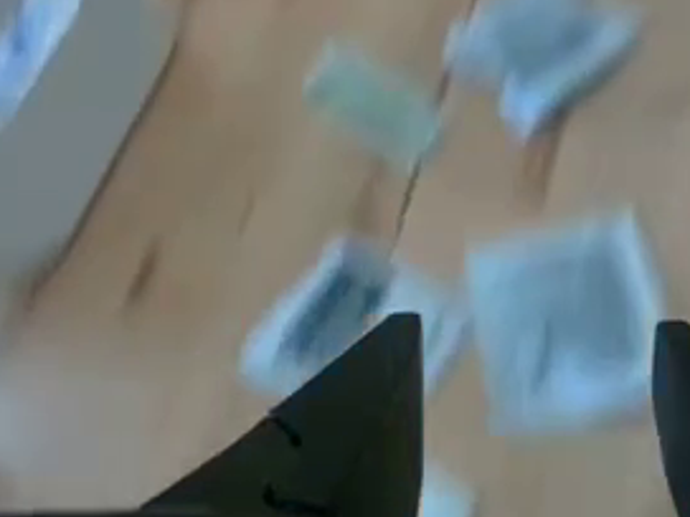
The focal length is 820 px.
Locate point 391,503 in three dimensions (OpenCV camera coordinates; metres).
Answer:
(0.005, 0.025, 0.085)

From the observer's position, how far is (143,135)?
1.043 feet

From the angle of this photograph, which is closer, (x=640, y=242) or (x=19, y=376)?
(x=640, y=242)

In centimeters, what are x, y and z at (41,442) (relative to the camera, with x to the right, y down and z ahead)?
(-9.0, 5.5, 27.0)

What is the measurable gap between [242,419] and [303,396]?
170 millimetres

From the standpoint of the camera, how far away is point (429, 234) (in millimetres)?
254

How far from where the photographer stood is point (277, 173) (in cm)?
28.7

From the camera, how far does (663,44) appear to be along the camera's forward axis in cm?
25.6

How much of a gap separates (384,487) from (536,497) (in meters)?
0.140

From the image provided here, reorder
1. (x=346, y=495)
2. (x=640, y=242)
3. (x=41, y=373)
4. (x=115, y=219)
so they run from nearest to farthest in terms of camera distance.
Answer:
1. (x=346, y=495)
2. (x=640, y=242)
3. (x=41, y=373)
4. (x=115, y=219)

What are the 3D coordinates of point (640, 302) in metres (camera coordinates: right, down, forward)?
(0.081, 0.012, 0.218)

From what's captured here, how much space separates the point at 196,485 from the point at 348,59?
0.822 ft

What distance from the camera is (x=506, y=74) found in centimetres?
27.2

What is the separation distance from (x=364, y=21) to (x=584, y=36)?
0.278 ft

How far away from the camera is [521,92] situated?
0.266 metres

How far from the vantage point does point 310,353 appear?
0.248 meters

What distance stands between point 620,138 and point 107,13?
0.181 m

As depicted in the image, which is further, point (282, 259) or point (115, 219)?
point (115, 219)

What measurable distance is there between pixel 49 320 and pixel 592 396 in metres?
0.181

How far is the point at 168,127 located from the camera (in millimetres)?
315

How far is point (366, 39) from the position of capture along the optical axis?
30.2 centimetres

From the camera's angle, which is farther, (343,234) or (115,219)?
(115,219)

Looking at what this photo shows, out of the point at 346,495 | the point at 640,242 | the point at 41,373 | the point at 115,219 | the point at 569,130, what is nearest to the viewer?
the point at 346,495
